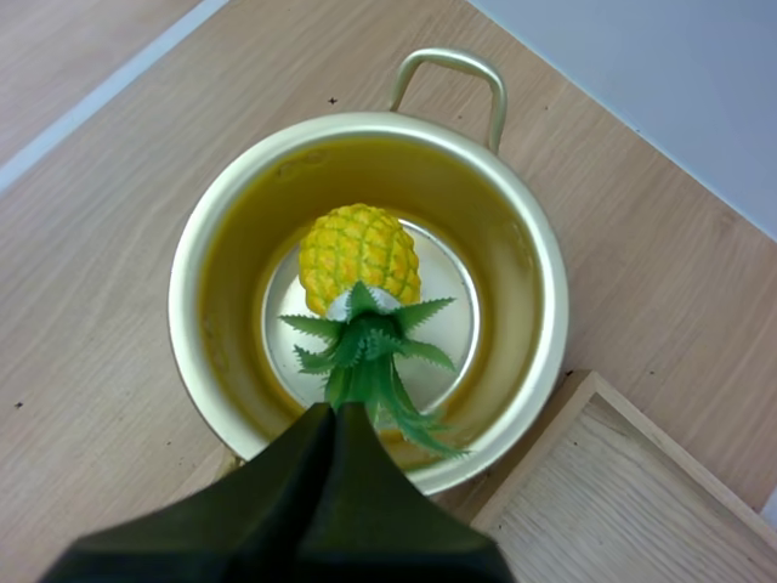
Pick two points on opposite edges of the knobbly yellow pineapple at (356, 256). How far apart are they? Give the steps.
Actual size ≈ 5.5 cm
Edge pixels: (298, 264), (414, 249)
Size in pixels = √((414 − 298)² + (264 − 249)²) = 117 px
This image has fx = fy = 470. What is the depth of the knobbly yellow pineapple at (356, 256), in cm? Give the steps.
Distance = focal length × actual size / size in pixels = 470 × 5.5 / 117 = 22.1 cm
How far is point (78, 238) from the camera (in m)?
0.26
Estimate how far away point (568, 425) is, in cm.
24.7
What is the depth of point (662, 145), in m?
0.29
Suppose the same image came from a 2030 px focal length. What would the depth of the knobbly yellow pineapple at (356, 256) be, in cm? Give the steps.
Distance = focal length × actual size / size in pixels = 2030 × 5.5 / 117 = 95.4 cm
